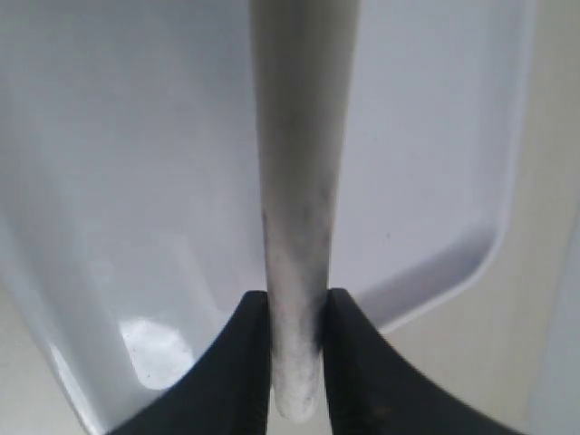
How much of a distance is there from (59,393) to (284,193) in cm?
11.7

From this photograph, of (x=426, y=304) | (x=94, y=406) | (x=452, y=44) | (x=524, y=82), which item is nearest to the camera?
(x=94, y=406)

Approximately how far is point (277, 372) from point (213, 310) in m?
0.05

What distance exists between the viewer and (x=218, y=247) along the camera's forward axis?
155mm

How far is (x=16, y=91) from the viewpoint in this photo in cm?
11.1

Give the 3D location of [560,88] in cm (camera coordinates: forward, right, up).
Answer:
(21.9, 13.2, 5.4)

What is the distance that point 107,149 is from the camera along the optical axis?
0.412 feet

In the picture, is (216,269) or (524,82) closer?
(216,269)

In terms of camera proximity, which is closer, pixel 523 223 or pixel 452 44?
pixel 452 44

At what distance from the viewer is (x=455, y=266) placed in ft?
0.75

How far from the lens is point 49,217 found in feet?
0.41

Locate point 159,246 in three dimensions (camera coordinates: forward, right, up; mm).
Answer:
(144, -42, -15)

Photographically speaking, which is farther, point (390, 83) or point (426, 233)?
point (426, 233)

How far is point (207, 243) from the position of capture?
0.15 metres

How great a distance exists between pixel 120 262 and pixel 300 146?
87 millimetres

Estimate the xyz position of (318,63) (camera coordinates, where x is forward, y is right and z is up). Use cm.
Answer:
(7.0, 0.5, 2.1)

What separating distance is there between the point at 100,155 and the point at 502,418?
0.35 m

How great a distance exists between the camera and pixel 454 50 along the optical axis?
0.17 meters

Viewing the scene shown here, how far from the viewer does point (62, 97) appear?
11.6cm

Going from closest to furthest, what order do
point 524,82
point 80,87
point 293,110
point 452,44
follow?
point 293,110 < point 80,87 < point 452,44 < point 524,82

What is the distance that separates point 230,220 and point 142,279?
3.4 cm

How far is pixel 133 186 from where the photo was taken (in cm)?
13.3

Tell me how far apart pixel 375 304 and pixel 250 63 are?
129mm
